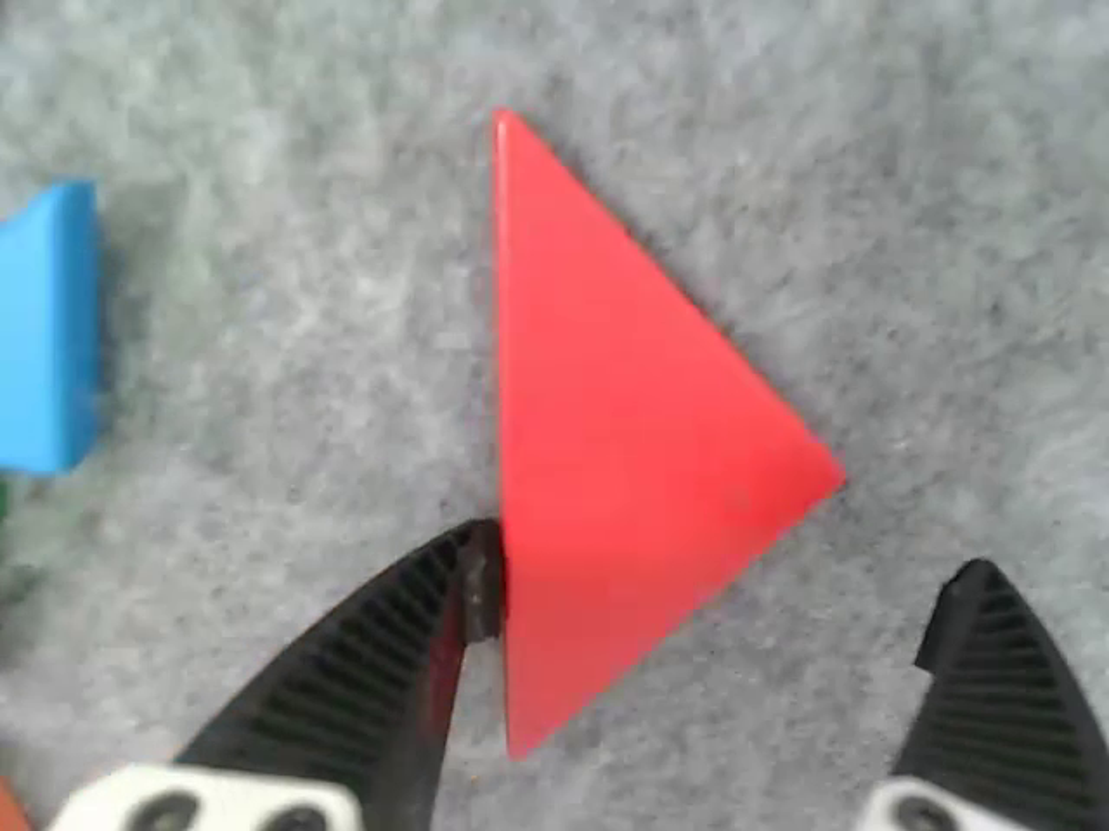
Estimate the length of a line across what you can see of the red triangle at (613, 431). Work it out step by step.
True size ≈ 4.2 cm
Endpoints: (501, 434), (804, 428)
Apparent size = √((804 − 501)² + (434 − 428)²) = 303 px
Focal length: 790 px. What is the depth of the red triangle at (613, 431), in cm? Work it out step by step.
Distance = focal length × true size ÷ apparent size = 790 × 4.2 ÷ 303 = 11.0 cm
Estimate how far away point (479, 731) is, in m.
0.13
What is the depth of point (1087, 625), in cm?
14.1
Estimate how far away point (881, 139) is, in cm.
10.0
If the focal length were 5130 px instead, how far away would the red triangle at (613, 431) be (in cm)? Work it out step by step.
Distance = focal length × true size ÷ apparent size = 5130 × 4.2 ÷ 303 = 71.1 cm
